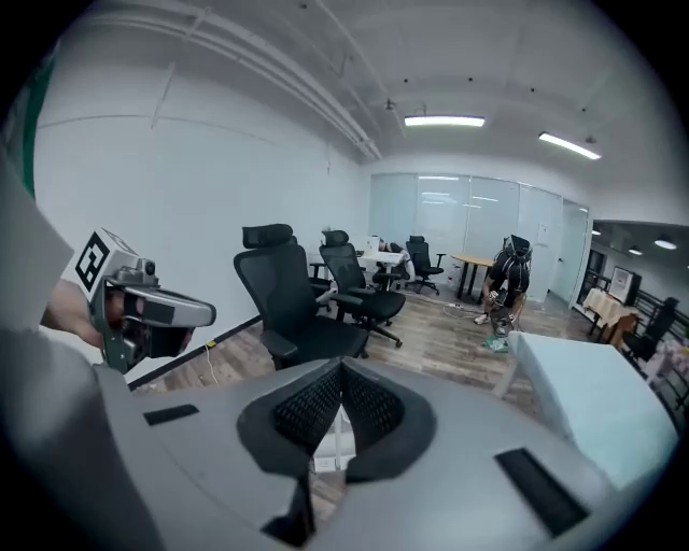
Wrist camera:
**For this image, determine the depth of point x=224, y=264.**
1.36 m

**Is point x=469, y=179 in excess of 2 m from the lens? (Y/N)**
Y

**Depth estimate for point x=415, y=236, please.**
3.13 m

**Would you say point x=464, y=311 sits under 5 m away from the camera? (Y/N)**
Y

**is point x=256, y=187 nearer to camera compared to point x=239, y=369
(Y/N)**
N

**Point x=286, y=299 closer than 0.69 m to the lens? (Y/N)**
N

**Could you work out the distance between point x=239, y=369 and point x=224, y=264?**
0.97 m

